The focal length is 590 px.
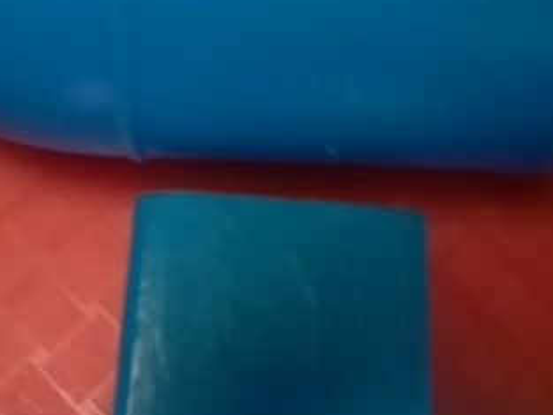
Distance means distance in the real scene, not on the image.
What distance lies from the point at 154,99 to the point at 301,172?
1.16 inches

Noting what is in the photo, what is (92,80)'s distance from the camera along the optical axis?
0.053 m

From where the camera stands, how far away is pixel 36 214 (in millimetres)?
72

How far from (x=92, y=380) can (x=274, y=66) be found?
0.043 meters

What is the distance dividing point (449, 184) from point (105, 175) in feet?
0.149

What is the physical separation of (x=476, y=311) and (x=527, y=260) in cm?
1.0

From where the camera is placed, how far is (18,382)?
66 mm

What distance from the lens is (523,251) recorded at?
81 millimetres

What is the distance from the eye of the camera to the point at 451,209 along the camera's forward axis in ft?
0.265

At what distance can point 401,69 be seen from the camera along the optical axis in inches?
2.15

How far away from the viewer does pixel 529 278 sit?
0.262 feet

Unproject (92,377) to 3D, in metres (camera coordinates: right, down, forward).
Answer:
(-0.022, 0.021, 0.068)

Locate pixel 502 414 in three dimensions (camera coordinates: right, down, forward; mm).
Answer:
(29, 26, 74)

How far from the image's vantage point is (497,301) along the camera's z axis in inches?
3.08

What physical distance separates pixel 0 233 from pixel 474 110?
0.056m

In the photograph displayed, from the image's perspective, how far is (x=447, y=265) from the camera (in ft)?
0.258

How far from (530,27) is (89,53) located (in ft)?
0.126

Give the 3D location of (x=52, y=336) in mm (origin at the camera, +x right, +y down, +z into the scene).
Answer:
(-28, 16, 69)
